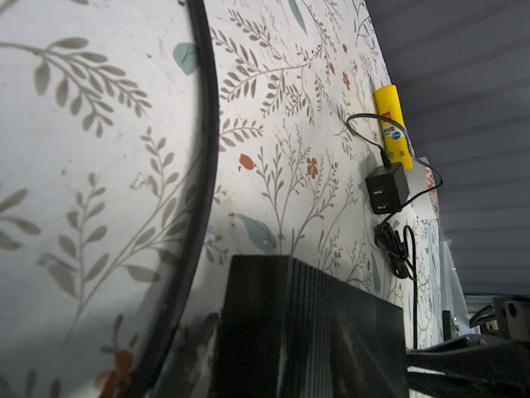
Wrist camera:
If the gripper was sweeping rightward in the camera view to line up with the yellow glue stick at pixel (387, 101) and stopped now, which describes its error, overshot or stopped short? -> stopped short
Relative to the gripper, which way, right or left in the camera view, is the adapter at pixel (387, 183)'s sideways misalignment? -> right
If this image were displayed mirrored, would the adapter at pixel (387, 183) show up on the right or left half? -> left
